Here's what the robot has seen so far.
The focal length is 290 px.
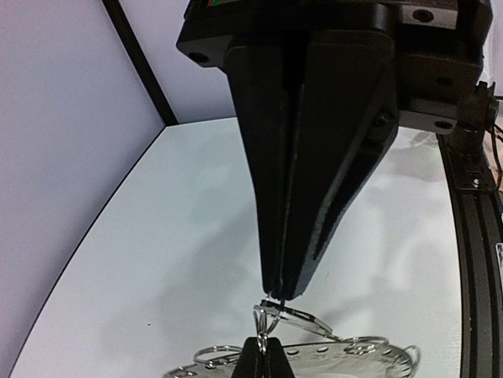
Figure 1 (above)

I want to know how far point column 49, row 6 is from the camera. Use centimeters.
45.3
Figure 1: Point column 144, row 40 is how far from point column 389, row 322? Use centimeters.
82.3
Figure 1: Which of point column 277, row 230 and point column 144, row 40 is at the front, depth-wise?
point column 277, row 230
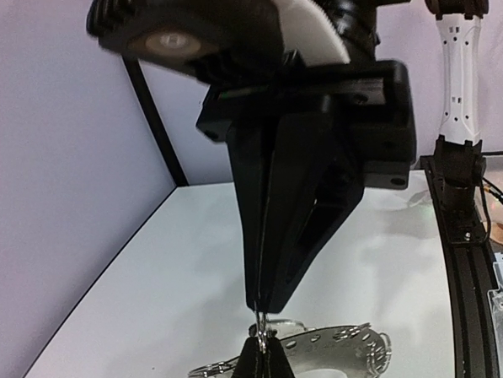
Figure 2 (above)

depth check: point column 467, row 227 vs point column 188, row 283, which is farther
point column 188, row 283
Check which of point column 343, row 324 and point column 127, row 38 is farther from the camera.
point column 343, row 324
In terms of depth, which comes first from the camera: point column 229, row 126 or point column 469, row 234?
point column 229, row 126
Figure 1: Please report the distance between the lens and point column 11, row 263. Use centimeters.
43.2
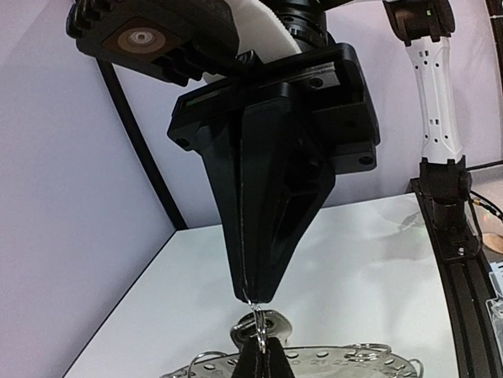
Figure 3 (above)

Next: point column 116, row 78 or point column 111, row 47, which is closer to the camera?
point column 111, row 47
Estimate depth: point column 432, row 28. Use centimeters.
30.8
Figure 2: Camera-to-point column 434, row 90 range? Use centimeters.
53.2
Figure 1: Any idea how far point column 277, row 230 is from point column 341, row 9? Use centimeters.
6.3
